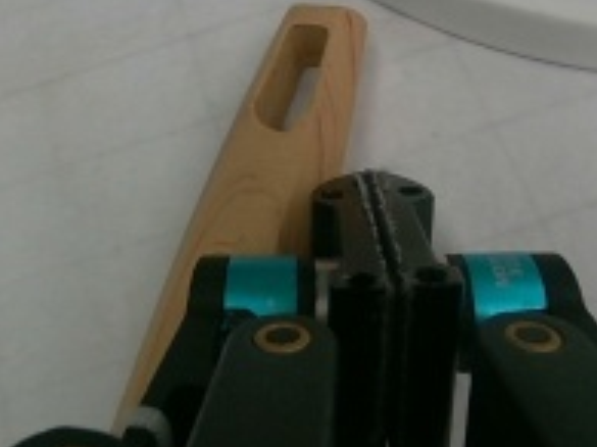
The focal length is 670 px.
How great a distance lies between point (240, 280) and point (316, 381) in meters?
0.02

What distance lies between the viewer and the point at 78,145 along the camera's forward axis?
126 mm

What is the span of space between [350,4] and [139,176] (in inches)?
2.11

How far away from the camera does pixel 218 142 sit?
12.3 cm

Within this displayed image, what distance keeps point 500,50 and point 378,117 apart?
0.088 feet

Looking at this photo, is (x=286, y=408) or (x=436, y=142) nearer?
(x=286, y=408)

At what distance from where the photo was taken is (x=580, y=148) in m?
0.12

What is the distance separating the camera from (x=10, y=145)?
12.8 centimetres

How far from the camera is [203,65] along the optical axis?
0.13m

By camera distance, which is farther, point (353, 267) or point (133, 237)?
point (133, 237)

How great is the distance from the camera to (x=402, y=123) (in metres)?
0.12

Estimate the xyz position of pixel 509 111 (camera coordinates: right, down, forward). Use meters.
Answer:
(0.038, -0.020, 0.119)

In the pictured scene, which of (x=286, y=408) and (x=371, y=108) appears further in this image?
(x=371, y=108)

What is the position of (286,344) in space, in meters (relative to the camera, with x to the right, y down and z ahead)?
(-0.001, 0.012, 0.066)

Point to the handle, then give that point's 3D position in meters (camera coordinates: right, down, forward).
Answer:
(261, 182), at (-0.005, -0.006, 0.091)

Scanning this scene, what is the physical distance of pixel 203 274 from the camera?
78 mm

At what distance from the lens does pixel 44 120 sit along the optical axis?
12.9 cm

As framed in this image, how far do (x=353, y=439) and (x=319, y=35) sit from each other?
0.215ft
